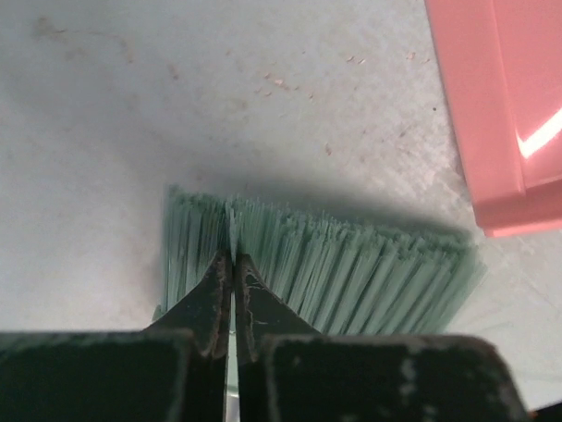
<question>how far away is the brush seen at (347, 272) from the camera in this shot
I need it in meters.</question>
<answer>0.167</answer>
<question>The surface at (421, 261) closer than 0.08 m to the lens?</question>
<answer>no</answer>
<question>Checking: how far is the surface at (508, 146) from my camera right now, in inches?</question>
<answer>5.3</answer>
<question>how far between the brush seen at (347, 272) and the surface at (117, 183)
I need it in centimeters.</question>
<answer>10.5</answer>
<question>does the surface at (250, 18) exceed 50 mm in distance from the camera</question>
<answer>yes</answer>
